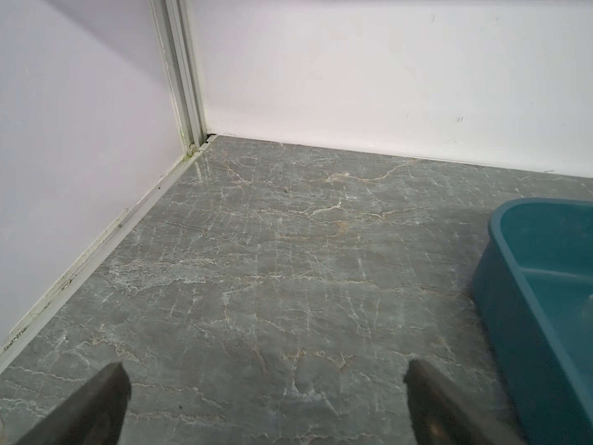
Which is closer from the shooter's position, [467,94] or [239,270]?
[239,270]

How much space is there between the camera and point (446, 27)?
351 millimetres

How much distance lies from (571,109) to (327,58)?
295 millimetres

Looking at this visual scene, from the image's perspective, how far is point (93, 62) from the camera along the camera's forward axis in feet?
0.928

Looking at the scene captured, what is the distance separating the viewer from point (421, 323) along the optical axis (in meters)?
0.230

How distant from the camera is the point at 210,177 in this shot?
0.367 meters

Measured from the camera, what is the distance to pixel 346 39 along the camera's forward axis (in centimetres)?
37.4

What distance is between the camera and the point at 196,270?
0.256 meters

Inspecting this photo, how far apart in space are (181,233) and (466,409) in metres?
0.272

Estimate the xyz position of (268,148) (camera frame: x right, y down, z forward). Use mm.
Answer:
(-45, -105, 424)

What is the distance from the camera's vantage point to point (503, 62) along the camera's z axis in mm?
362

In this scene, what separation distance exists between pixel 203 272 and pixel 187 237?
51mm

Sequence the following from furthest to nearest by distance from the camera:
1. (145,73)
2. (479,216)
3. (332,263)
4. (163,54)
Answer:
(163,54), (145,73), (479,216), (332,263)

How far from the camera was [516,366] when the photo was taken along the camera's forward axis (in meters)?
0.185

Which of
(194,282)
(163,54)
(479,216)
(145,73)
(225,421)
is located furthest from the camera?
(163,54)

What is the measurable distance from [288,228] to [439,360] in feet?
0.533

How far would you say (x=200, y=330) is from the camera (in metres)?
0.214

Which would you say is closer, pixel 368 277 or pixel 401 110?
pixel 368 277

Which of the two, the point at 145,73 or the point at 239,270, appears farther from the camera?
the point at 145,73

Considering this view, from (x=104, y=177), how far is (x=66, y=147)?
56 mm

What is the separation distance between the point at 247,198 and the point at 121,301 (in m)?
0.169

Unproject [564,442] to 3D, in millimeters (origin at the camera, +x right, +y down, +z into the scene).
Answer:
(122, 95, 148)

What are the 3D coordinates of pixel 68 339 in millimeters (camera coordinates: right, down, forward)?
(-180, 86, 201)
